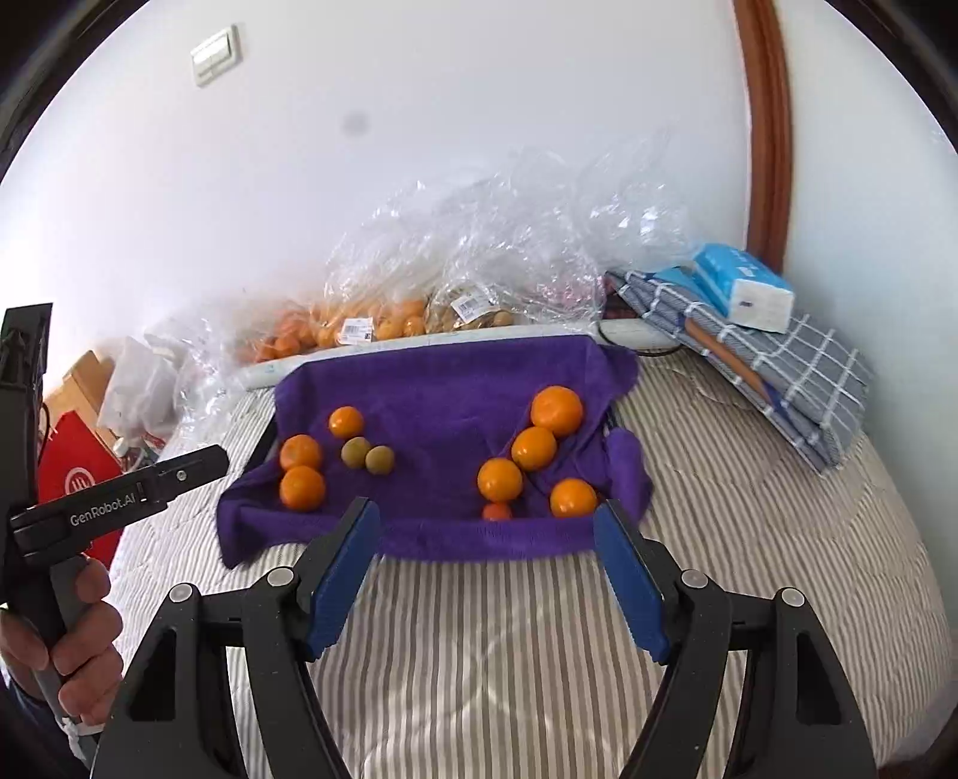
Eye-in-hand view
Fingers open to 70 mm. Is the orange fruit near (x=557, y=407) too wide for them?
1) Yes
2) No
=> 2) No
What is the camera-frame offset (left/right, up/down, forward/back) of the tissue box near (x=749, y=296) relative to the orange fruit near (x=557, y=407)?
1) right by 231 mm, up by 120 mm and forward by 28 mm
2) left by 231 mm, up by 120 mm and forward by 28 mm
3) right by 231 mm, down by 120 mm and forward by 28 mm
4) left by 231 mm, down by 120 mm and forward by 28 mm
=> 1) right by 231 mm, up by 120 mm and forward by 28 mm
